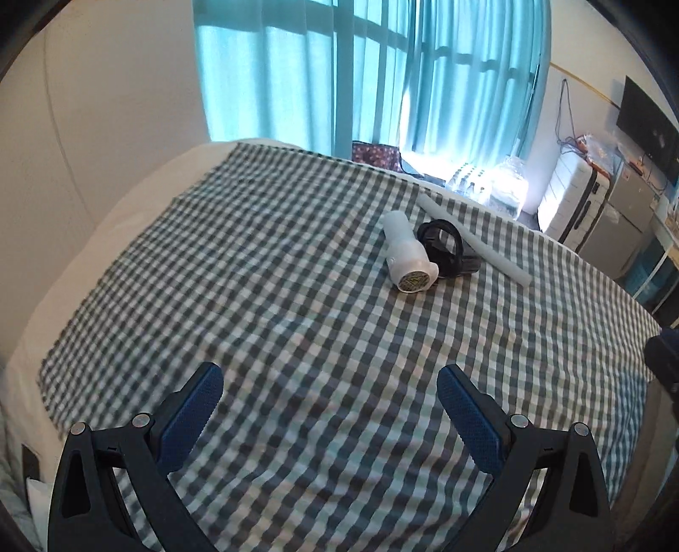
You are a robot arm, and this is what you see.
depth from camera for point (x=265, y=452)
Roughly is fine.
about 7 inches

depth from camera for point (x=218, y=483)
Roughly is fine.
about 6 inches

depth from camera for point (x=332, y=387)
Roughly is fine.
about 8 inches

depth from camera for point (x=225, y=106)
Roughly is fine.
about 22 inches

